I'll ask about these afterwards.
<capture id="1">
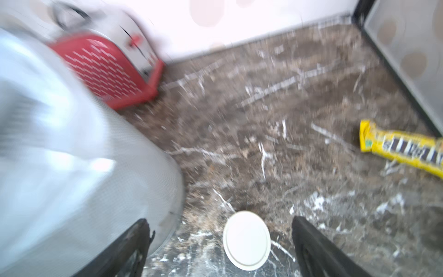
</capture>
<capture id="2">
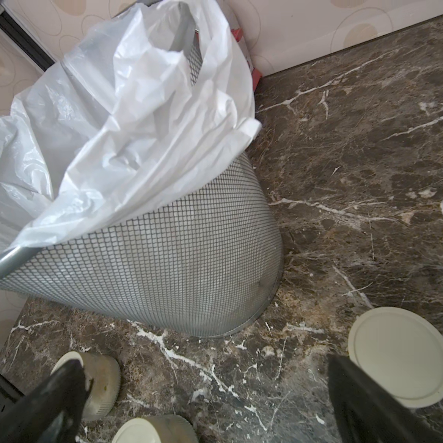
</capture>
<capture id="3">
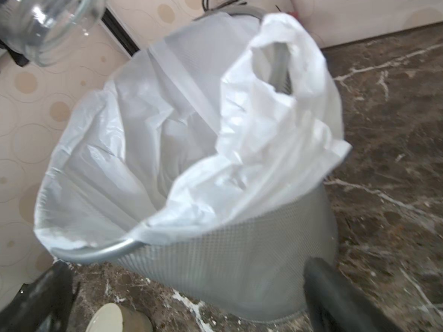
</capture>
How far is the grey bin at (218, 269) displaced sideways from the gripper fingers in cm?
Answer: Right by 2.4 centimeters.
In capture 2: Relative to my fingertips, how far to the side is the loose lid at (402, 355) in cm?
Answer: Right by 17.8 centimeters.
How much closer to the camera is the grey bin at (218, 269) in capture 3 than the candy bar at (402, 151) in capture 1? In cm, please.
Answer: 4.3 centimeters.
